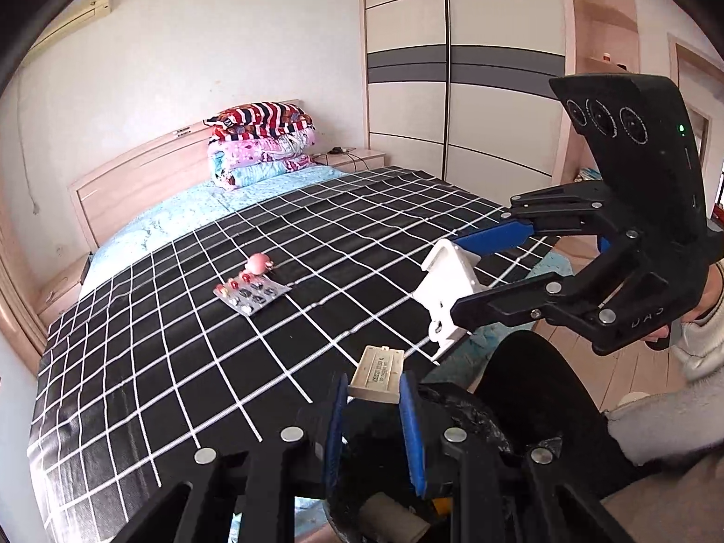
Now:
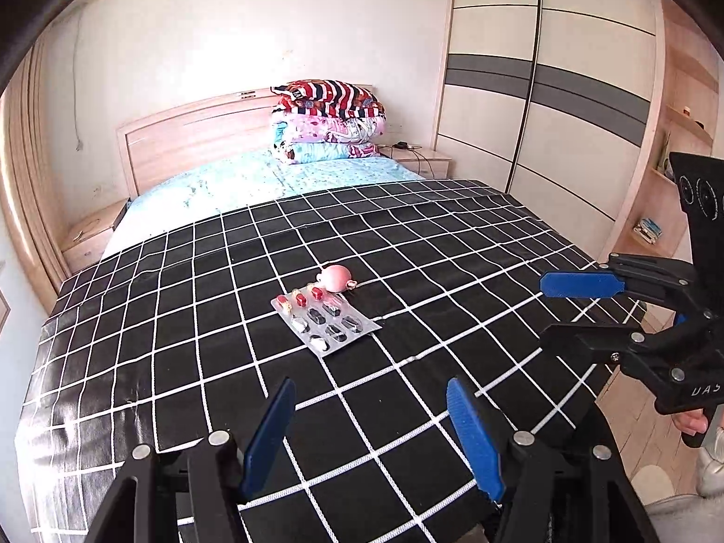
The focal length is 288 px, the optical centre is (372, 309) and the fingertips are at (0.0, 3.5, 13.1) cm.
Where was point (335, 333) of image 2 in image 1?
[258, 300]
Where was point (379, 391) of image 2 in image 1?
[290, 330]
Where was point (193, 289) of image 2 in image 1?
[156, 298]
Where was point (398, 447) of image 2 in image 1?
[305, 366]
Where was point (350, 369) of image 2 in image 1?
[269, 320]
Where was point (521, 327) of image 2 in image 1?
[414, 267]
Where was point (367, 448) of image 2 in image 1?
[282, 369]
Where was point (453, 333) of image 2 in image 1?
[349, 281]
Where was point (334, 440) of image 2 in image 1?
[256, 367]
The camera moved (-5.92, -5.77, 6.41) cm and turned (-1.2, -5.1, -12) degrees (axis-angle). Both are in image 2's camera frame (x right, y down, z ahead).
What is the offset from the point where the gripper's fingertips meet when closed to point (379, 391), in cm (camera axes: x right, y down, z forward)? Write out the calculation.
In image 1: (290, 330)
Lens distortion: small
Corrected for the turn = (290, 330) rotated by (1.2, 5.1, 12) degrees = (315, 309)
Parallax in y = 309 - 391 = -82 px
Pixels from centre = 309 - 309 = 0 px
Depth = (focal length * move down - pixels from centre * move ahead) / parallax = (288 * (-5.77) - 0 * 6.41) / (-82) = (-1661.76 - 0) / (-82) = -1661.76 / (-82) = 20.3 cm
Right of the camera = (x - centre x) * depth / focal length = (379 - 372) * 20.3 / 288 = 0.5 cm
Down from the camera = (y - centre y) * depth / focal length = (391 - 309) * 20.3 / 288 = 5.8 cm
From the fingertips = (right, down, depth) - fingertips = (0.5, 5.8, 20.3) - (0.0, 3.5, 13.1) = (0.5, 2.3, 7.2) cm
Between the fingers? no
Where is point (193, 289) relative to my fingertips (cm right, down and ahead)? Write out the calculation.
In image 1: (156, 298)
Lens distortion: too large to triangulate
Depth by eye: about 26.9 cm
Right of the camera: about -19.6 cm
Down from the camera: about -2.2 cm
From the fingertips = (right, down, depth) - fingertips = (-19.6, -2.2, 26.9) - (0.0, 3.5, 13.1) = (-19.6, -5.7, 13.8) cm
Between the fingers? no
